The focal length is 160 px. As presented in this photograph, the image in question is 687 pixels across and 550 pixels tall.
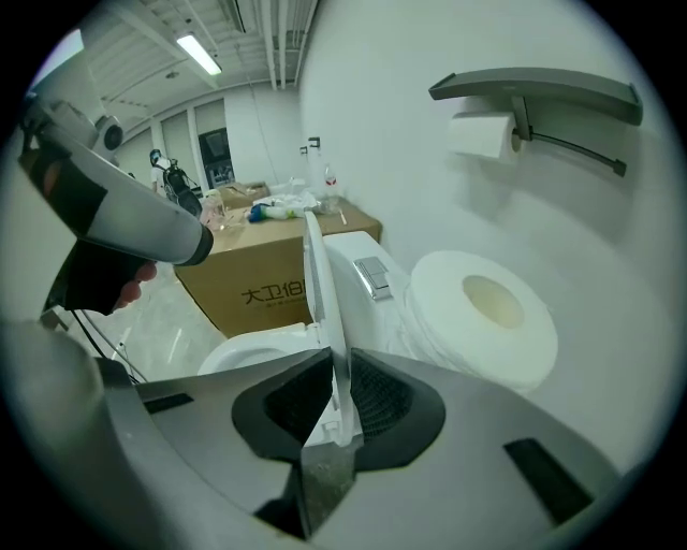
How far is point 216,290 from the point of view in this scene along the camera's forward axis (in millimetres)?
546

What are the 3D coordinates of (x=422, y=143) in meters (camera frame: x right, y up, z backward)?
(0.191, 0.314, -0.309)

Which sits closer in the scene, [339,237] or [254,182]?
[339,237]

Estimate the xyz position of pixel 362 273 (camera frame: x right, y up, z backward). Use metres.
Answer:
(0.027, 0.000, -0.233)

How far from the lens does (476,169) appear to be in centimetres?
21.6

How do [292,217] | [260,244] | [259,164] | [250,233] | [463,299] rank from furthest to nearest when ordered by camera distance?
[259,164], [292,217], [250,233], [260,244], [463,299]

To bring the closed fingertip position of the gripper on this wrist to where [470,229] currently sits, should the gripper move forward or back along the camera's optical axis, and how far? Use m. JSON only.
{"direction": "forward", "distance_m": 0.158}

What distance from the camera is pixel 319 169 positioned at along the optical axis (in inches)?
62.07

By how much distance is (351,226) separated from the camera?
1.953ft

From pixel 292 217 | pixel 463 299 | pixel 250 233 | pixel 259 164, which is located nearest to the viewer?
pixel 463 299

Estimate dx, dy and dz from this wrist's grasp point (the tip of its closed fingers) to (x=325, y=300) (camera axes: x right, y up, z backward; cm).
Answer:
(-0.6, 3.3, -1.0)

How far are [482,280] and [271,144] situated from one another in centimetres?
421.7

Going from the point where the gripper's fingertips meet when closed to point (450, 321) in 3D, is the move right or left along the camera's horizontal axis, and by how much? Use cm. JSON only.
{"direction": "right", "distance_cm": 5.7}

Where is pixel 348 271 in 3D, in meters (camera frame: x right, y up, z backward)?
(0.008, 0.003, -0.252)

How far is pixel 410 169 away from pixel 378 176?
19.0 centimetres

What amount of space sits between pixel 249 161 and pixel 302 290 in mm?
3847

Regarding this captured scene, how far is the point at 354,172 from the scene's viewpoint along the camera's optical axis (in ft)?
2.434

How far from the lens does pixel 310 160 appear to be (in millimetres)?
2034

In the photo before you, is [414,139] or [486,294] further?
[414,139]

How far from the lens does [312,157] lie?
184.4 cm

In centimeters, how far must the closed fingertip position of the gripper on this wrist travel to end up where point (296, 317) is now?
70.7

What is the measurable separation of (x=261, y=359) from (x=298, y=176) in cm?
378.6

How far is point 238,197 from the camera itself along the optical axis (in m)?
2.321

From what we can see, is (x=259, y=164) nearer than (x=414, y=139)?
No

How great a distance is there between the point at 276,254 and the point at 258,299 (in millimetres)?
233

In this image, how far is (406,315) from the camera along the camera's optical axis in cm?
8.6

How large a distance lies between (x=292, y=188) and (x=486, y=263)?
2178mm
